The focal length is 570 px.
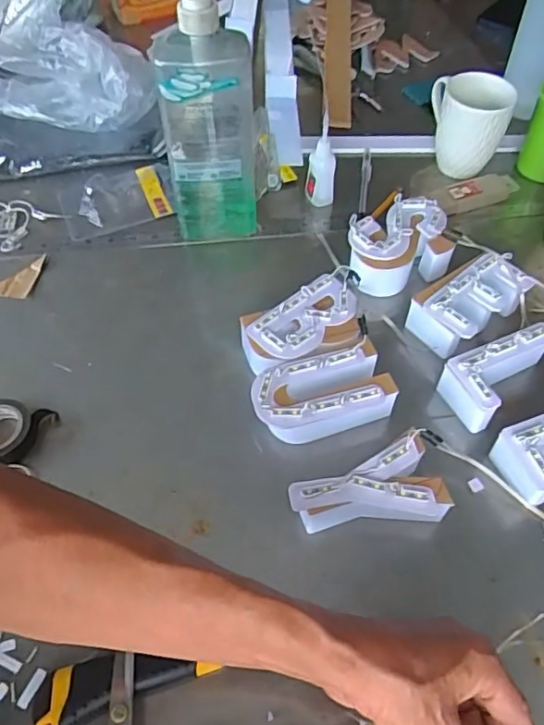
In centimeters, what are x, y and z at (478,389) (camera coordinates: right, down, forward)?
(18.0, 2.4, 49.8)

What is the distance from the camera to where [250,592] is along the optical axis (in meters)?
0.31

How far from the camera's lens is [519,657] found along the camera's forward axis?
0.41 metres

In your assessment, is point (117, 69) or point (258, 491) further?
point (117, 69)

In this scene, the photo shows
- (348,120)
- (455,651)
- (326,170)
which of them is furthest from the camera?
(348,120)

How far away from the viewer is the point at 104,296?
60.9cm

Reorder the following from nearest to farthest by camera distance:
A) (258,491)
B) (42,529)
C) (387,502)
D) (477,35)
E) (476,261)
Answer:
(42,529) < (387,502) < (258,491) < (476,261) < (477,35)

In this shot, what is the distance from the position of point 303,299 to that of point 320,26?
0.64 m

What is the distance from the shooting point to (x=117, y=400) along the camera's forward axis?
548mm

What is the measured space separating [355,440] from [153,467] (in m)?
0.19

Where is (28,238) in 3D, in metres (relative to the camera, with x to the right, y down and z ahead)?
(-0.285, -0.145, 0.667)

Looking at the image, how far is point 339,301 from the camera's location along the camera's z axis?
55.0 centimetres

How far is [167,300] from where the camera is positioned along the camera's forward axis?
0.63 m

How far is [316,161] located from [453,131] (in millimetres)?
182

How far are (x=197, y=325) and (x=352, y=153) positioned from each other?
0.34 m

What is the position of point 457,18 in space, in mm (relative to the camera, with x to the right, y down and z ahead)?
(330, -614, 1016)

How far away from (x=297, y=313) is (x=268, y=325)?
3.1 cm

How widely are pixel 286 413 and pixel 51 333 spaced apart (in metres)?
0.26

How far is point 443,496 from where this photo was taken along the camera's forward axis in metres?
0.44

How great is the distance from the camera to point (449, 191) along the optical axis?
696 mm

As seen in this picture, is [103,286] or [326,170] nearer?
[103,286]

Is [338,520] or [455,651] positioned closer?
[455,651]

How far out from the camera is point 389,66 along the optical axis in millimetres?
937
